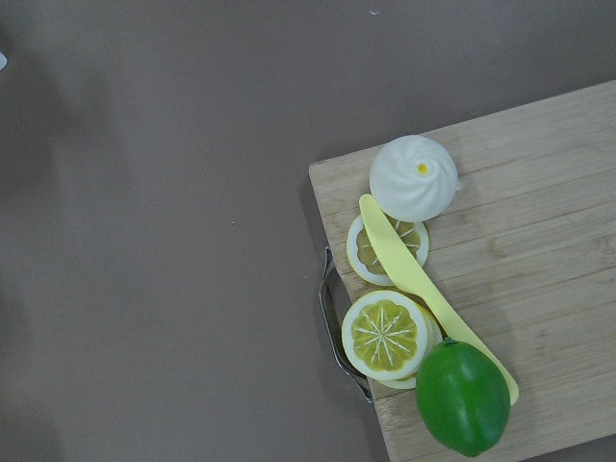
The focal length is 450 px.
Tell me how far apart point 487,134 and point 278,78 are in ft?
0.547

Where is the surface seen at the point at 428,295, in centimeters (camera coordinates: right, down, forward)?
(8.4, 4.3, 31.4)

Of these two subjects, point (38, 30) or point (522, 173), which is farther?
point (38, 30)

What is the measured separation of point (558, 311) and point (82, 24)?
436 mm

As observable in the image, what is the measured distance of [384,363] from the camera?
0.302m

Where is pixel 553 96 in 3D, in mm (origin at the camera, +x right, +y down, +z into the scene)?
(190, -106, 346)

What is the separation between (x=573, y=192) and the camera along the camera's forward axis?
32.6 cm

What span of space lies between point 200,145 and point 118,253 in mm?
106

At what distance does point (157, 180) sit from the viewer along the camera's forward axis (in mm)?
354

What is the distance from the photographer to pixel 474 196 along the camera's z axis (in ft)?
1.078

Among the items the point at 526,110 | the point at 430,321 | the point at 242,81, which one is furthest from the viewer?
the point at 242,81

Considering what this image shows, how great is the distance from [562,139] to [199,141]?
0.275 m

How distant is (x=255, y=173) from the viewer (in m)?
0.351

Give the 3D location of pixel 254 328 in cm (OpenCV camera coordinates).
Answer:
(-4.1, 7.2, 33.7)

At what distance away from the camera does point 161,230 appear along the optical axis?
0.349m

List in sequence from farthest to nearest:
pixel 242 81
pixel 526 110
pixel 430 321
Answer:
pixel 242 81
pixel 526 110
pixel 430 321

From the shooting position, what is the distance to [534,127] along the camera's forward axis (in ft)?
1.089

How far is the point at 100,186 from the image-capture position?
0.355 metres

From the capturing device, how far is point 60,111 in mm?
364

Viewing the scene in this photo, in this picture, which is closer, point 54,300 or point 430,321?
point 430,321

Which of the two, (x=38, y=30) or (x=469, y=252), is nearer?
(x=469, y=252)

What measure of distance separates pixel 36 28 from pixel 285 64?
213mm

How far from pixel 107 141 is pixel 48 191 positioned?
61 mm
